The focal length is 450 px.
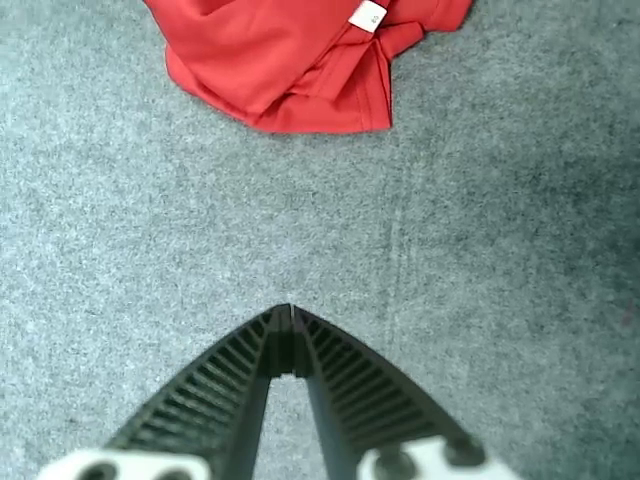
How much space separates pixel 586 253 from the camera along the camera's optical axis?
0.248 m

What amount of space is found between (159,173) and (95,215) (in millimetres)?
61

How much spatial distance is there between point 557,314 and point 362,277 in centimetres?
11.0

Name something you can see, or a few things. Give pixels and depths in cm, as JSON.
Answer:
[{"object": "red shirt", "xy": [291, 60], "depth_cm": 25.7}]

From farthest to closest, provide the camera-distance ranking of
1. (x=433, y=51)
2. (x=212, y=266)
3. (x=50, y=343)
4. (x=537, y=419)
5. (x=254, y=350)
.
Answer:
(x=50, y=343)
(x=212, y=266)
(x=433, y=51)
(x=537, y=419)
(x=254, y=350)

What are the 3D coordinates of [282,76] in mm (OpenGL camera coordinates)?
(-21, 96, -264)

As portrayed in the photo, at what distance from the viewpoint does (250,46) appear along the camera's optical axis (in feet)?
0.849

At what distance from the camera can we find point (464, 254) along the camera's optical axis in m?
0.265

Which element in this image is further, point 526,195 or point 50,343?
point 50,343

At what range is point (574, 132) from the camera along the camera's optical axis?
0.253 m

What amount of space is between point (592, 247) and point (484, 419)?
11.2 centimetres

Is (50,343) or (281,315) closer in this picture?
(281,315)

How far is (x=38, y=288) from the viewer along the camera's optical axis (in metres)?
0.346

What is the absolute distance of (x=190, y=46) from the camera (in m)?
0.273

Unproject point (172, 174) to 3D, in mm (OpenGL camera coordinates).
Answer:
(-103, 47, -320)

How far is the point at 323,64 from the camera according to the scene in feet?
0.857

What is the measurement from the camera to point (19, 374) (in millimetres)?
346

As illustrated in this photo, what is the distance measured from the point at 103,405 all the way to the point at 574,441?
0.303 metres
